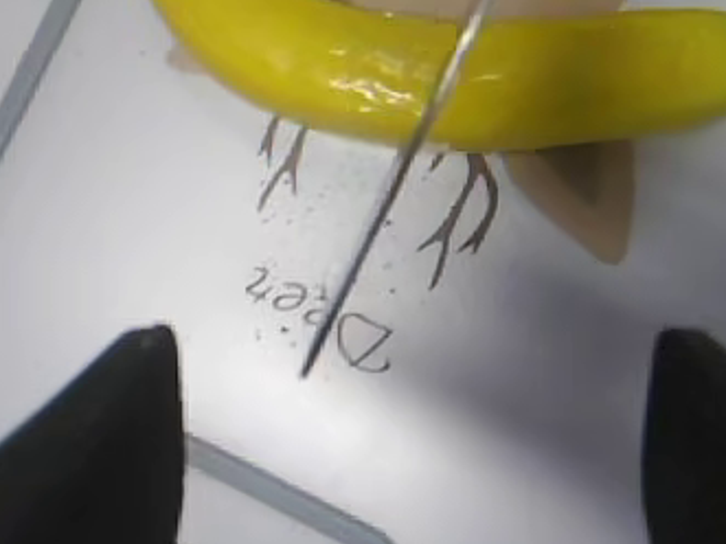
forward reach from the gripper tips to the banana seen at column 345, row 58: 6.3 in
side shift to align with the banana seen at column 345, row 58: left: 0.6 in
